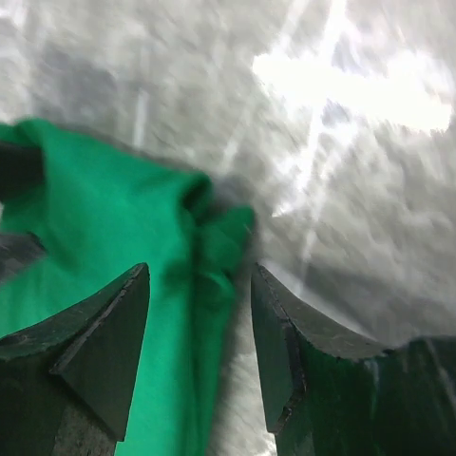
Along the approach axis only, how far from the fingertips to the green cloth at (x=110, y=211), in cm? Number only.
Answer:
4.3
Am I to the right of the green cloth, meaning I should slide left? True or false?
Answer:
True
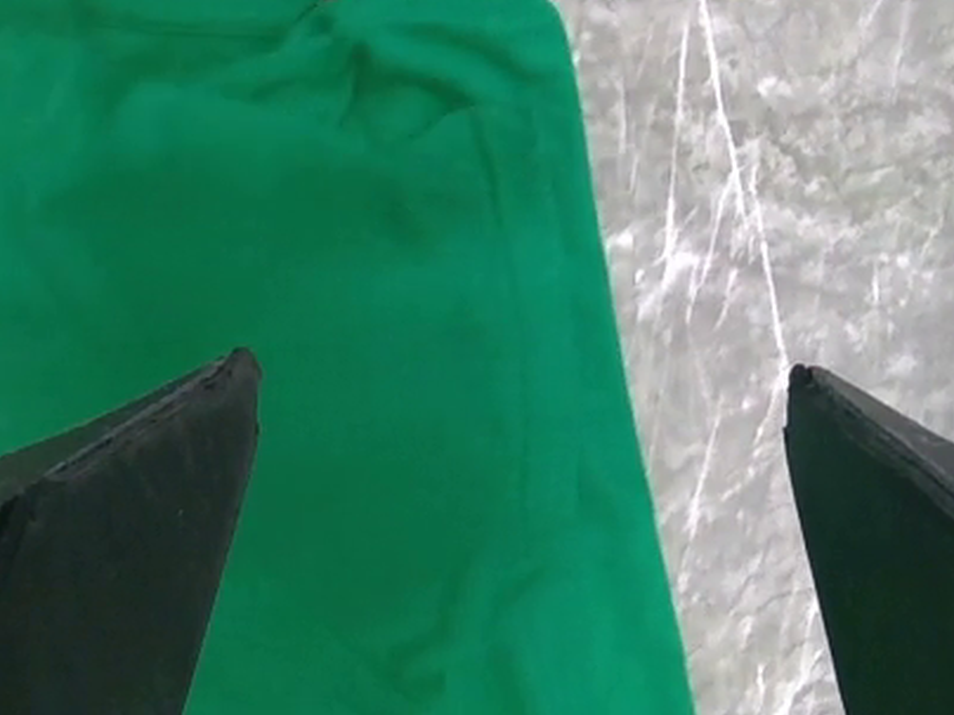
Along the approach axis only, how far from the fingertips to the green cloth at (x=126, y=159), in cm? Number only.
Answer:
9.6
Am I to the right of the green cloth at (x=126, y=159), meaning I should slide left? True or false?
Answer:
True
